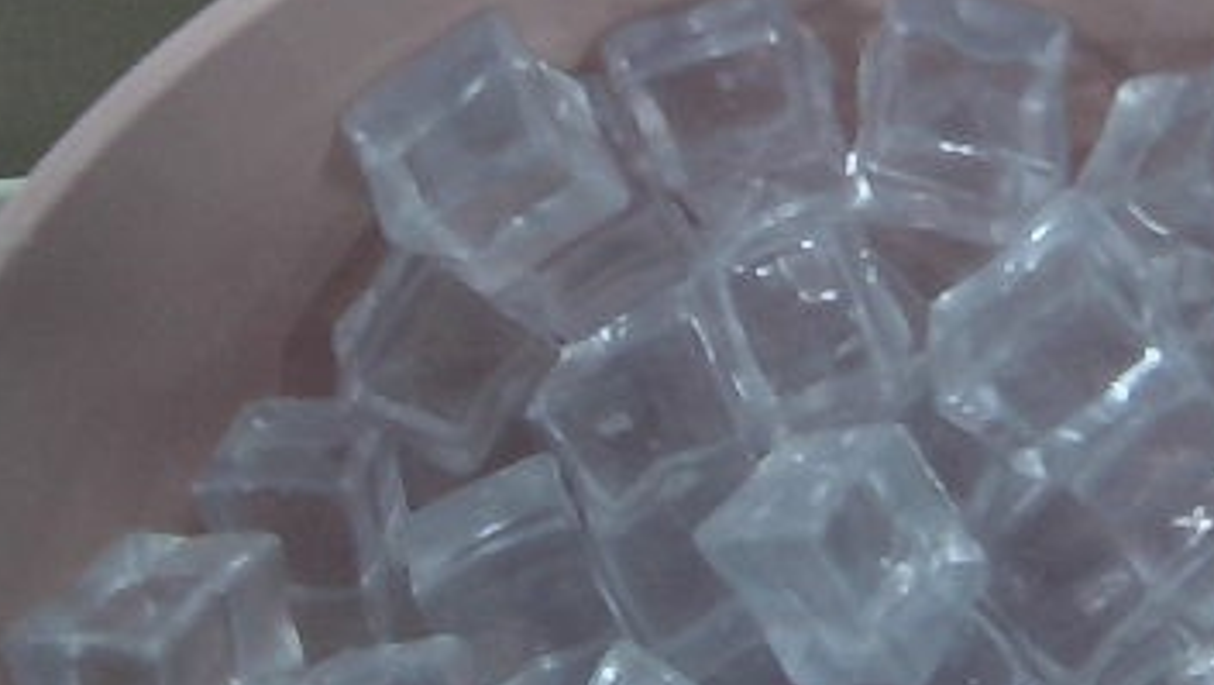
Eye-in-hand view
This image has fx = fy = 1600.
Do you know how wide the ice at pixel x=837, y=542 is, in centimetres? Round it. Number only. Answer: 3
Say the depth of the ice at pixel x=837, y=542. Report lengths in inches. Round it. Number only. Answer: 7
